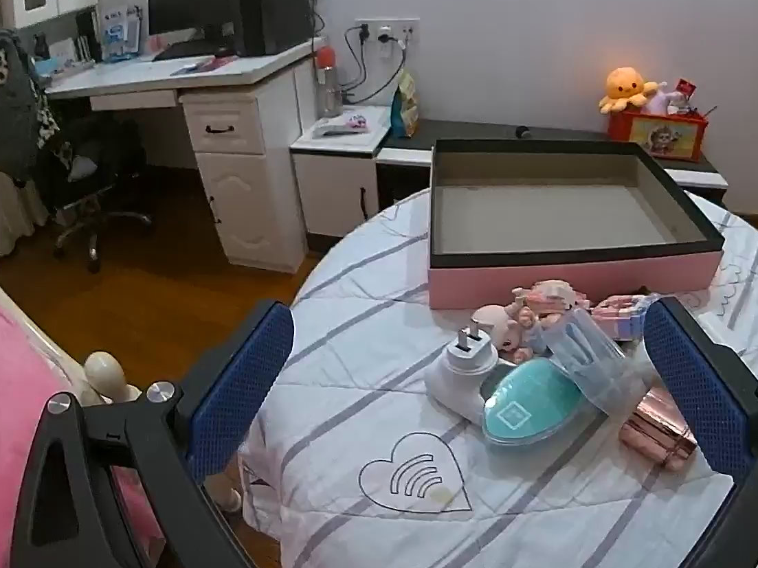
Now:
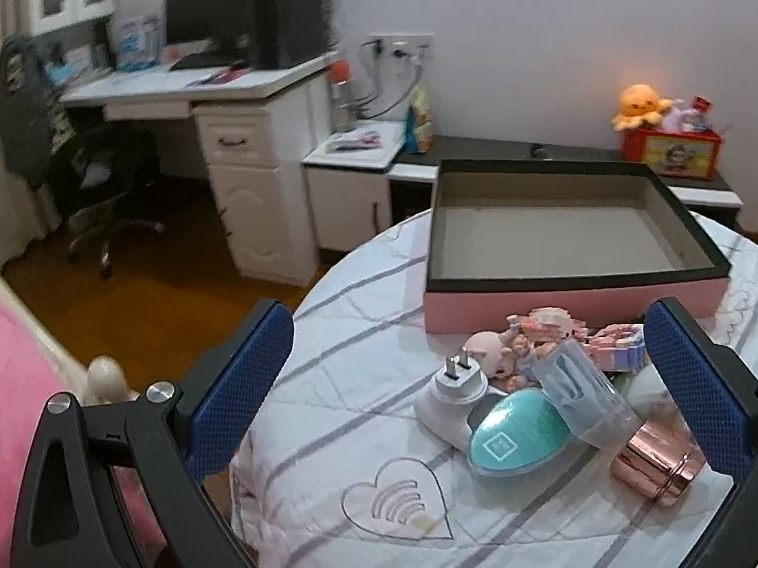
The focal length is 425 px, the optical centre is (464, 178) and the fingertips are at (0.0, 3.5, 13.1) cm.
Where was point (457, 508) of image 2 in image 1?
[474, 480]
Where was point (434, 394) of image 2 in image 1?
[446, 366]
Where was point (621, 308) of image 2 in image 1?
[620, 280]
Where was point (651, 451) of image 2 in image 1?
[658, 416]
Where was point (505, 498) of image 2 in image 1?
[520, 468]
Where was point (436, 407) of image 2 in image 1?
[448, 379]
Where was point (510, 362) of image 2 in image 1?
[516, 334]
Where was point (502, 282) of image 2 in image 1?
[505, 256]
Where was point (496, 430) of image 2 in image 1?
[508, 400]
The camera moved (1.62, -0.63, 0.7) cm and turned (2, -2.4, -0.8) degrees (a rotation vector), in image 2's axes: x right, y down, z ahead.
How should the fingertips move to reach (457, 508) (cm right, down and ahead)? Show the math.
In image 1: (474, 480)
Lens distortion: too large to triangulate
Depth by eye ≈ 19.9 cm
Right of the camera ≈ -0.4 cm
Down from the camera ≈ 20.0 cm
From the fingertips = (right, down, depth) - fingertips = (-0.4, 20.0, 19.9) - (0.0, 3.5, 13.1) = (-0.4, 16.5, 6.8) cm
Would closing now pinch that exact spot? no
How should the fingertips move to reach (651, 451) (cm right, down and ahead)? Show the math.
In image 1: (658, 416)
Lens distortion: too large to triangulate
Depth by eye ≈ 19.8 cm
Right of the camera ≈ 11.2 cm
Down from the camera ≈ 16.5 cm
From the fingertips = (right, down, depth) - fingertips = (11.2, 16.5, 19.8) - (0.0, 3.5, 13.1) = (11.2, 13.0, 6.7) cm
Would closing now pinch that exact spot? no
